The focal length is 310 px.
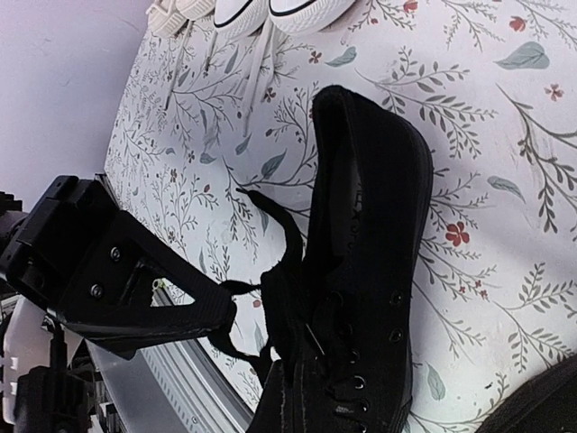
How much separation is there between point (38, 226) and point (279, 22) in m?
0.208

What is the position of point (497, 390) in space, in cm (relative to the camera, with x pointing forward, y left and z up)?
(13.1, -12.1, -10.2)

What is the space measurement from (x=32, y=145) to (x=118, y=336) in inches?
26.53

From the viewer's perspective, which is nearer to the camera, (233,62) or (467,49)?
(467,49)

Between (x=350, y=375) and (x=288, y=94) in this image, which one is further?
(x=288, y=94)

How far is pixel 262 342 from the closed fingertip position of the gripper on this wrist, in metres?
0.176

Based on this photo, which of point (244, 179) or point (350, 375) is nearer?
point (350, 375)

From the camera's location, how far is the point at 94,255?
0.414ft

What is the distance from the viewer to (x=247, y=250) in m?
0.270

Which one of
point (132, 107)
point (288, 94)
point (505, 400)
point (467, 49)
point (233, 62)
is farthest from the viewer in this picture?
point (132, 107)

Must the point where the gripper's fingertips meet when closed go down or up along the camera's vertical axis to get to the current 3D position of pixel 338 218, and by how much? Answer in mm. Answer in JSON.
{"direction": "up", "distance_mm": 50}

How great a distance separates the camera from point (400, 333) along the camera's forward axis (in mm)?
139

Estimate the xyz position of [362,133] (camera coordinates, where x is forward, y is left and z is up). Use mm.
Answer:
(128, -32, 35)

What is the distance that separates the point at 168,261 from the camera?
0.133m

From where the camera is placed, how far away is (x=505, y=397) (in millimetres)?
126

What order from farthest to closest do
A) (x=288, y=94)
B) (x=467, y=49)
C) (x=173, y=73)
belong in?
1. (x=173, y=73)
2. (x=288, y=94)
3. (x=467, y=49)

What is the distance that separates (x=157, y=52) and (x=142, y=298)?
47.0cm

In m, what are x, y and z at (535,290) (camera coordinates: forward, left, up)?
(0.124, -0.131, -0.040)

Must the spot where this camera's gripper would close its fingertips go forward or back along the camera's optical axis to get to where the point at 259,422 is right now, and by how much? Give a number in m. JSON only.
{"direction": "back", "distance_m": 0.033}

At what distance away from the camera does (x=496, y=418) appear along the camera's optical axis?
0.374ft

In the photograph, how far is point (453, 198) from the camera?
0.523 feet

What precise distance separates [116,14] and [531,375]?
83.4 cm

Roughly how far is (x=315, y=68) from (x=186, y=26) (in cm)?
29.1

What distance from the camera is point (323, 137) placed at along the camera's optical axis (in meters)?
0.145

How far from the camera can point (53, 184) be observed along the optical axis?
0.128 m

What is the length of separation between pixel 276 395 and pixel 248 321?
0.679 feet

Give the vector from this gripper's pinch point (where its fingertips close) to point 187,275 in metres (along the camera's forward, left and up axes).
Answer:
(0.037, 0.047, 0.025)
